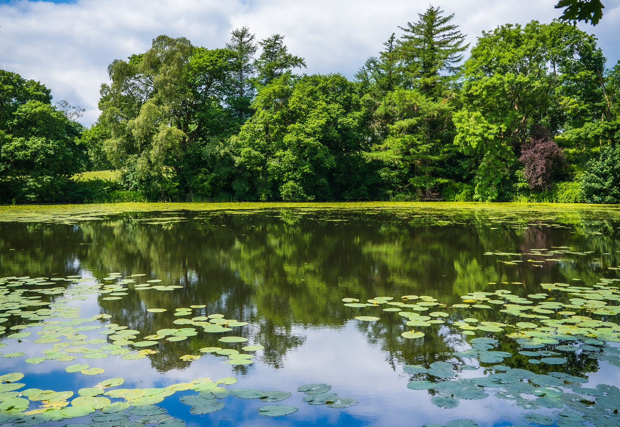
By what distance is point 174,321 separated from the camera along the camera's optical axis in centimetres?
421

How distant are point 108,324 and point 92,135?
1222 inches

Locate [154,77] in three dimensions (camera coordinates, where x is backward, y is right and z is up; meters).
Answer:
(-26.58, -9.76, 8.51)

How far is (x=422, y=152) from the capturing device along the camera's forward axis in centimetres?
2944

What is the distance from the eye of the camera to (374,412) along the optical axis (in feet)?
8.52

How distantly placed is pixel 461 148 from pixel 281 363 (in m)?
27.7

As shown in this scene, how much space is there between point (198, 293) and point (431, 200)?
26.6m

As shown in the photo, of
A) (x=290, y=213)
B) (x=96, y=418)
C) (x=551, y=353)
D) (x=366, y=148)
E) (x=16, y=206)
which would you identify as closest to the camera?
(x=96, y=418)

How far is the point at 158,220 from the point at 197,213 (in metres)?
3.33

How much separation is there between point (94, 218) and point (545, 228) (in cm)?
1532

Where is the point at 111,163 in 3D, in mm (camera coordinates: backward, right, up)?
(-28203, -13241, 3326)

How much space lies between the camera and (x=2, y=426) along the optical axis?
2.37m

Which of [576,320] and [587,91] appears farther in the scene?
[587,91]

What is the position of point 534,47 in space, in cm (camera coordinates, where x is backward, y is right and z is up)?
(-2736, 1450, 1073)

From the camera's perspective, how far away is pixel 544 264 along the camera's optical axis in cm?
710

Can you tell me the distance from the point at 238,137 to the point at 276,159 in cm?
287

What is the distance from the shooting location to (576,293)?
5227 millimetres

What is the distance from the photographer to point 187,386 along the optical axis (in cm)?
285

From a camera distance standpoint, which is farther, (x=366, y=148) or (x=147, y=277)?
(x=366, y=148)

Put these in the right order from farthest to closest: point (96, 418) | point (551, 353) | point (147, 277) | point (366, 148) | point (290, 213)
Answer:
point (366, 148)
point (290, 213)
point (147, 277)
point (551, 353)
point (96, 418)

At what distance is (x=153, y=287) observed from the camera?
5.64 m

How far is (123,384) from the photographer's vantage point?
290 cm

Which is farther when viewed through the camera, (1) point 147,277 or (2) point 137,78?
(2) point 137,78
